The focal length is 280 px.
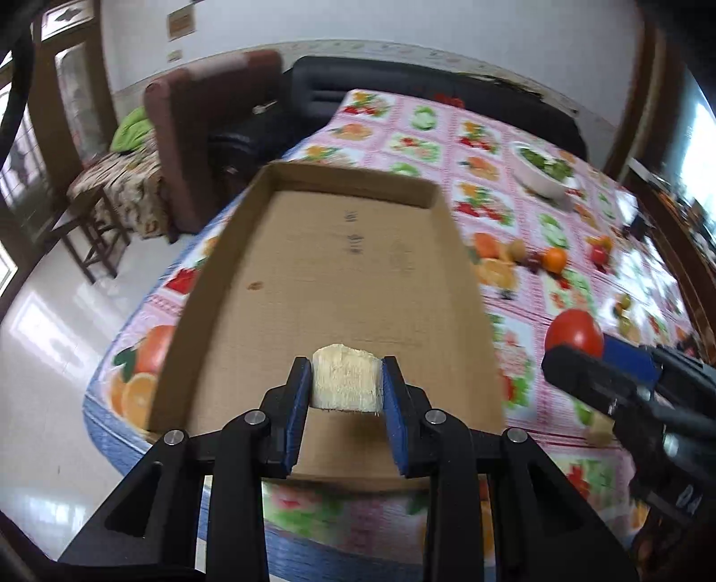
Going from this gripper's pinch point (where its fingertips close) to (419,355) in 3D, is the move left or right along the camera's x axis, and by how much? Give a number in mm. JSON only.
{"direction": "right", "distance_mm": 55}

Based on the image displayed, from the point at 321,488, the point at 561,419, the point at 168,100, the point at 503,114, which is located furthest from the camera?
the point at 503,114

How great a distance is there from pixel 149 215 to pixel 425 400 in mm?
1736

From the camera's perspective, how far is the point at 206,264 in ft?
0.614

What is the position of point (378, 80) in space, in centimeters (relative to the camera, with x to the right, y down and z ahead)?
(18.5, -115.0, 115.7)

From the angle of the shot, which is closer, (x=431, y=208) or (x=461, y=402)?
(x=461, y=402)

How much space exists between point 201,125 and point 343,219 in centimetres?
122.0

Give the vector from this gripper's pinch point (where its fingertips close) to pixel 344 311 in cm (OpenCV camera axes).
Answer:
(0.0, -2.1, 8.1)

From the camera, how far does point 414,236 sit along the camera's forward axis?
278mm

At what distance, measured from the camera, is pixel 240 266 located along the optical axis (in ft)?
0.767

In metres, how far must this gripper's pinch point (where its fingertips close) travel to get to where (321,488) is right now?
0.081

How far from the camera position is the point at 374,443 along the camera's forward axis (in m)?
0.152

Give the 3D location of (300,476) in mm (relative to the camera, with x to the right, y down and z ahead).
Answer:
(-26, 108, 137)

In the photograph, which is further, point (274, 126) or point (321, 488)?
point (274, 126)

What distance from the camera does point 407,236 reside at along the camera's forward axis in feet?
0.908

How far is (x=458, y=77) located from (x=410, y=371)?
1642mm

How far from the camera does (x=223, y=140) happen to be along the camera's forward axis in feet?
3.541

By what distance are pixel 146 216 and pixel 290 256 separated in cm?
159.6

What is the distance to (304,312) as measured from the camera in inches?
8.20

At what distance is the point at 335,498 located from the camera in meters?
0.130

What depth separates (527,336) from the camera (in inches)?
8.39

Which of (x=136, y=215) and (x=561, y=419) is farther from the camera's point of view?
(x=136, y=215)

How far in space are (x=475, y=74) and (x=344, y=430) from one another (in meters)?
1.820

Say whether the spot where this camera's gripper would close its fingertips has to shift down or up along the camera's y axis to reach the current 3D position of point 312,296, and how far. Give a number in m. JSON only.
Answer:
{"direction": "up", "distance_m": 0.033}

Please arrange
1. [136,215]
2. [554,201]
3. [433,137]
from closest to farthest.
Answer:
[554,201] < [433,137] < [136,215]

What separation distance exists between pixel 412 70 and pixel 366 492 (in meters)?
1.698

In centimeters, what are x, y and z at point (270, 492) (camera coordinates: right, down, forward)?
(-4.3, 11.7, 12.8)
